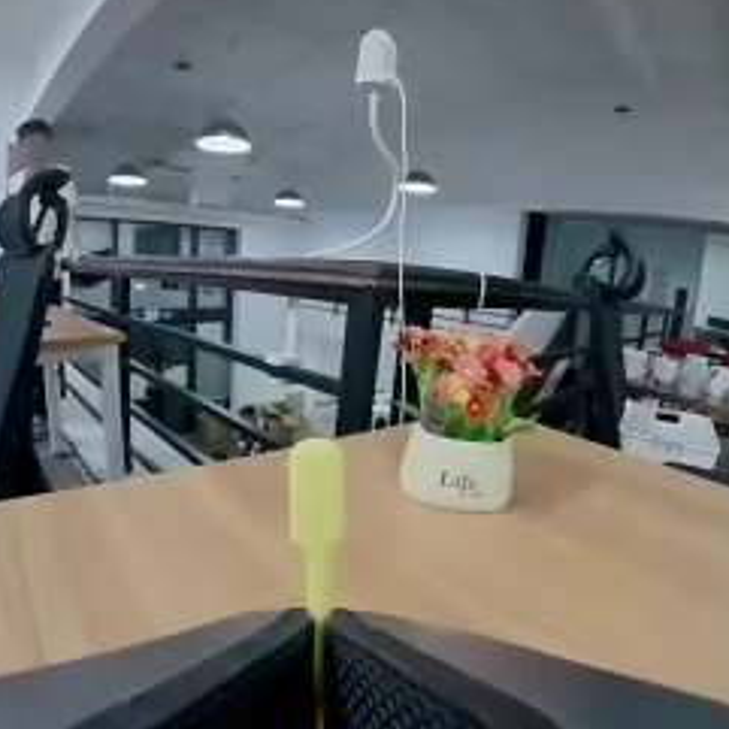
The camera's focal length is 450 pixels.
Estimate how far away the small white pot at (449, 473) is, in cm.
47.5
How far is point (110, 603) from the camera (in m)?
0.29
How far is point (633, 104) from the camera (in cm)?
396.3
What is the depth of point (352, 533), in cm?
41.4
